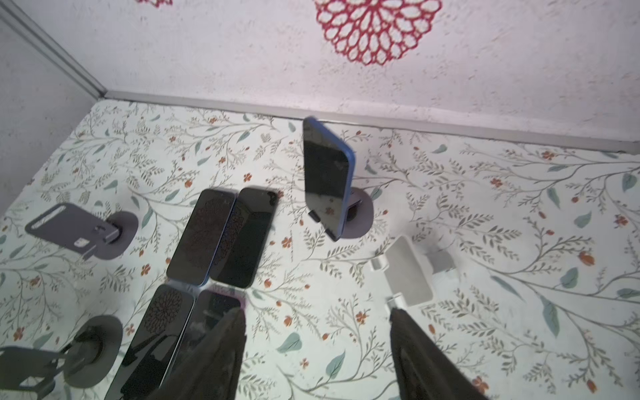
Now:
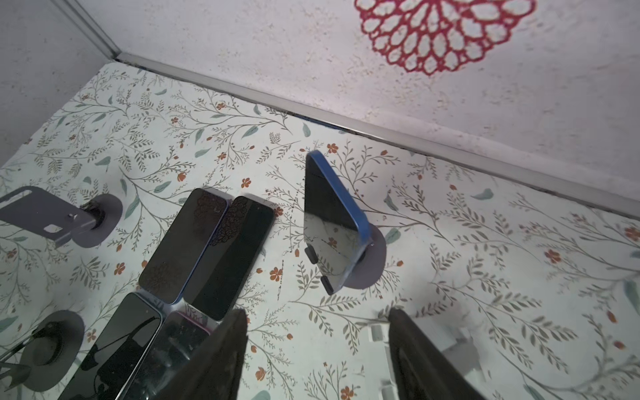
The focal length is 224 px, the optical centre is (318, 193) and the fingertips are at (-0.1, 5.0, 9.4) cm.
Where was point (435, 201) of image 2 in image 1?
[404, 161]
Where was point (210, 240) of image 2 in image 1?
[225, 227]
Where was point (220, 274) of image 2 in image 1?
[239, 252]
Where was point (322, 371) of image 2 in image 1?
[338, 305]
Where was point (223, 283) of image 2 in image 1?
[243, 258]
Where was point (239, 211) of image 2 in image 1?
[246, 200]
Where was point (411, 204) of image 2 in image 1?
[386, 167]
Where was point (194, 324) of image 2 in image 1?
[224, 295]
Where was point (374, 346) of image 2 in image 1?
[375, 273]
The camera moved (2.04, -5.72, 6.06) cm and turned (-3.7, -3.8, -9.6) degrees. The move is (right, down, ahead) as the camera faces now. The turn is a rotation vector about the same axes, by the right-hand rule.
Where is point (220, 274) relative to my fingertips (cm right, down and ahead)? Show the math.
Same point in image 1: (239, 252)
Lens distortion: small
Corrected for the turn = (239, 252) rotated by (3.7, 3.8, 9.6) degrees = (249, 224)
Disparity in y = 224 - 274 = -50 px
Pixels from centre = 224 - 193 = 31 px
Depth = (focal length · move down - pixels from centre · move ahead) / disparity = (224 · (-5.72) - 31 · 6.06) / (-50) = (-1281.28 - 187.86) / (-50) = -1469.14 / (-50) = 29.4 cm
Right of the camera ≈ -12.8 cm
Down from the camera ≈ 10.0 cm
Offset = (right, down, depth) - fingertips = (-12.8, 10.0, 29.4) - (-0.1, 5.0, 9.4) = (-12.7, 5.0, 20.0) cm
Between the fingers? no
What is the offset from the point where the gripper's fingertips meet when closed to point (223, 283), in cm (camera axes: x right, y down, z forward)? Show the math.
Same point in image 1: (243, 258)
Lens distortion: small
Corrected for the turn = (243, 258) rotated by (3.7, 3.8, 9.6) degrees = (252, 230)
Disparity in y = 230 - 283 = -53 px
Pixels from centre = 230 - 193 = 37 px
Depth = (focal length · move down - pixels from centre · move ahead) / disparity = (224 · (-5.72) - 37 · 6.06) / (-53) = (-1281.28 - 224.22) / (-53) = -1505.5 / (-53) = 28.4 cm
Right of the camera ≈ -12.0 cm
Down from the camera ≈ 10.6 cm
Offset = (right, down, depth) - fingertips = (-12.0, 10.6, 28.4) - (-0.1, 5.0, 9.4) = (-11.9, 5.6, 19.0) cm
Between the fingers? no
